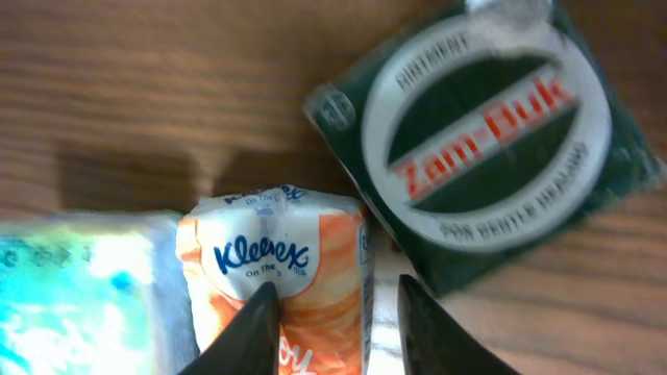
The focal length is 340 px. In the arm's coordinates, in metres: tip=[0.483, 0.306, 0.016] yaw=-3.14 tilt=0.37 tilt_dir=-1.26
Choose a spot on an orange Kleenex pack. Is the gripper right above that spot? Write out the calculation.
Orange Kleenex pack: pixel (277, 276)
Going straight down, the gripper lands at: (329, 309)
Offset right in the image ≈ -0.014 m
Offset up in the image ≈ 0.011 m
Image right, in the arm's axes = (cos(yaw), sin(yaw)) = (cos(-3.14), sin(-3.14)) = (-1.000, -0.002)
Image up, in the arm's axes = (-sin(yaw), cos(yaw)) = (0.002, -1.000)
Move = offset right · image right + offset up · image up = -0.014 · (-1.000, -0.002) + 0.011 · (0.002, -1.000) = (0.014, -0.011) m
New position = tip + move = (0.483, 0.306) + (0.014, -0.011) = (0.497, 0.295) m
Distance to move = √(0.014² + (-0.011)²) = 0.018 m
Lined up (within 0.02 m)? 0.018 < 0.02, so yes
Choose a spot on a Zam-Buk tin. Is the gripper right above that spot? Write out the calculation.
Zam-Buk tin: pixel (490, 146)
Going straight down, the gripper lands at: (329, 309)
Offset right in the image ≈ 0.039 m
Offset up in the image ≈ 0.046 m
Image right, in the arm's axes = (cos(yaw), sin(yaw)) = (cos(-3.14), sin(-3.14)) = (-1.000, -0.002)
Image up, in the arm's axes = (-sin(yaw), cos(yaw)) = (0.002, -1.000)
Move = offset right · image right + offset up · image up = 0.039 · (-1.000, -0.002) + 0.046 · (0.002, -1.000) = (-0.039, -0.046) m
New position = tip + move = (0.483, 0.306) + (-0.039, -0.046) = (0.444, 0.260) m
Distance to move = √((-0.039)² + (-0.046)²) = 0.060 m
Lined up (within 0.02 m)? 0.060 ≥ 0.02, so no
